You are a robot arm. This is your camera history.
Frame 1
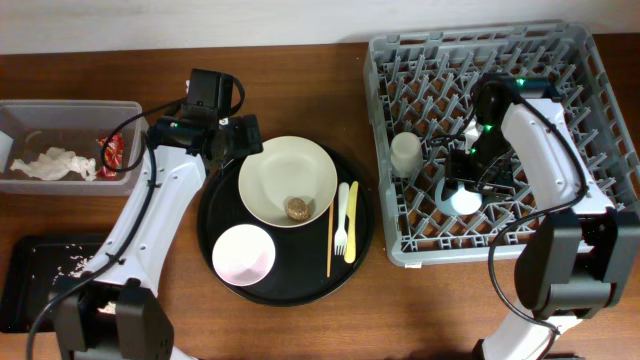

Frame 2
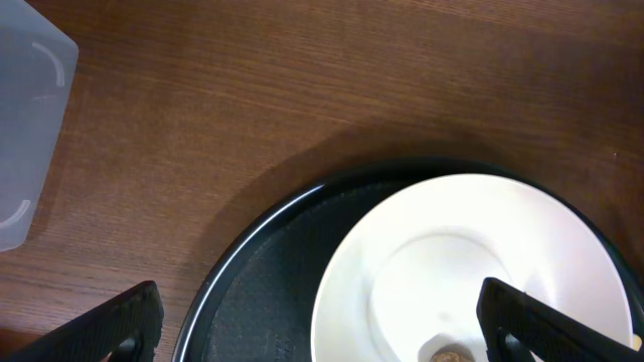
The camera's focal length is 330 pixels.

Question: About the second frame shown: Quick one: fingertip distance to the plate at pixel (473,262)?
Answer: roughly 0.200 m

